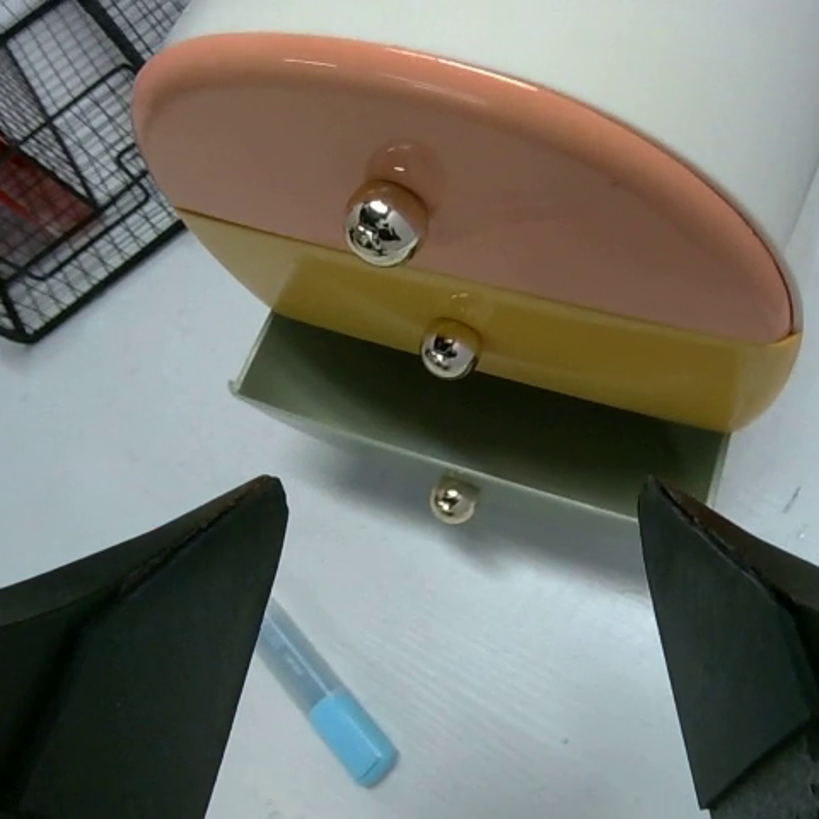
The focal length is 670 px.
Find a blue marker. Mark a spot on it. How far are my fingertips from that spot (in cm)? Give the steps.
Where the fingertips would meet: pixel (461, 494), depth ≈ 14.9 cm
Blue marker: pixel (340, 720), depth ≈ 33.0 cm
Ahead = object depth − fingertip depth = 33.0 − 14.9 = 18.1 cm
Right of the fingertips ≈ -6.8 cm
Down from the fingertips ≈ 13.3 cm
Distance = √(ahead² + right² + down²) = √(18.1² + (-6.8)² + 13.3²) = 23.5 cm
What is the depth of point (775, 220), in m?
0.16
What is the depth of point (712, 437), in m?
0.26
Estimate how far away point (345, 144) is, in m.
0.17
